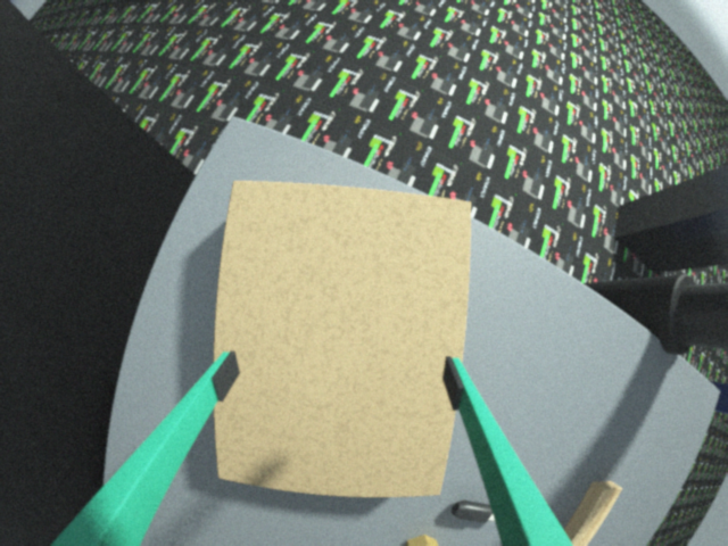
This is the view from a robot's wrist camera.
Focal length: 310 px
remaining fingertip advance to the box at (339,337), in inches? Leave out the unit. 2.0
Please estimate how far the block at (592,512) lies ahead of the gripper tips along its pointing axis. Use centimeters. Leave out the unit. 1.1
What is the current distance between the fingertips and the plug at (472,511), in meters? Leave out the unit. 0.190
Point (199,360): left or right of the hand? left
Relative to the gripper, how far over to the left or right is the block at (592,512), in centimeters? right 23.1
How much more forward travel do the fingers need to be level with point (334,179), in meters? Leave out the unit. 0.123
